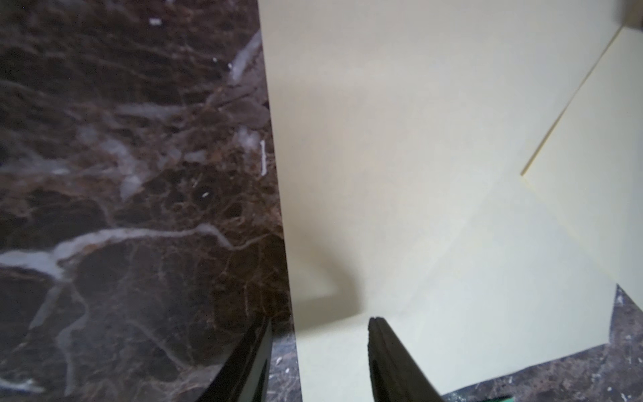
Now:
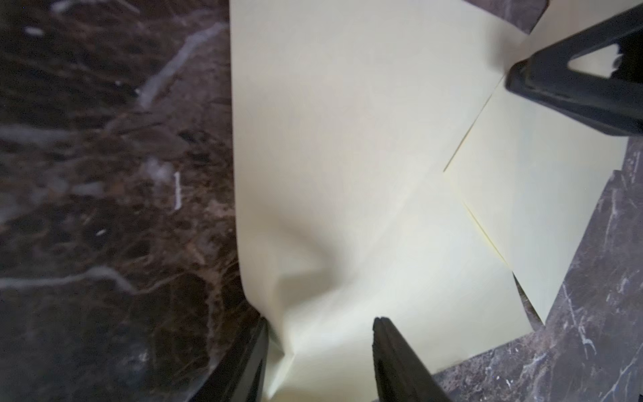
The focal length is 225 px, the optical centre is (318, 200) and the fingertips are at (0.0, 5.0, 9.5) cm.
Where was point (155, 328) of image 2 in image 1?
[246, 281]
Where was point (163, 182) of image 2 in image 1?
[252, 150]
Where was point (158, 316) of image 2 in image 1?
[249, 271]
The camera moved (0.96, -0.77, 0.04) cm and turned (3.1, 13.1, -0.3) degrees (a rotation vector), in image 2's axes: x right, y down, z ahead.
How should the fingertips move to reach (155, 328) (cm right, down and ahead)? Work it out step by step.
Same point in image 1: (246, 281)
Lens distortion: small
Without the rotation = (246, 281) rotated by (-3.1, -13.1, 0.3) degrees = (181, 304)
Parallax in x = 181 − 155 = 26 px
Pixels from centre = 181 − 318 = -137 px
Depth = (focal length × move right − pixels from centre × move ahead) / parallax = (225 × 0.96 − (-137) × 0.04) / 26 = (216 − (-5.48)) / 26 = 221.48 / 26 = 8.5 cm
Right of the camera ≈ -6.2 cm
Down from the camera ≈ 4.5 cm
From the fingertips = (right, down, depth) − fingertips = (-6.2, 4.5, 8.5) − (0.0, 5.0, 9.5) = (-6.2, -0.5, -1.0) cm
Between the fingers? no
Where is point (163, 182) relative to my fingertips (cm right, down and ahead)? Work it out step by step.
Same point in image 1: (252, 150)
Lens distortion: small
Without the rotation = (252, 150) rotated by (-3.1, -13.1, 0.3) degrees = (192, 158)
Parallax in x = 192 − 163 = 29 px
Pixels from centre = 192 − 318 = -126 px
Depth = (focal length × move right − pixels from centre × move ahead) / parallax = (225 × 0.96 − (-126) × 0.04) / 29 = (216 − (-5.04)) / 29 = 221.04 / 29 = 7.6 cm
Right of the camera = (x − centre x) × depth / focal length = (163 − 318) × 7.6 / 225 = -5.2 cm
Down from the camera = (y − centre y) × depth / focal length = (182 − 200) × 7.6 / 225 = -0.6 cm
From the fingertips = (right, down, depth) − fingertips = (-5.2, -0.6, 7.6) − (0.0, 5.0, 9.5) = (-5.2, -5.6, -1.9) cm
Between the fingers? no
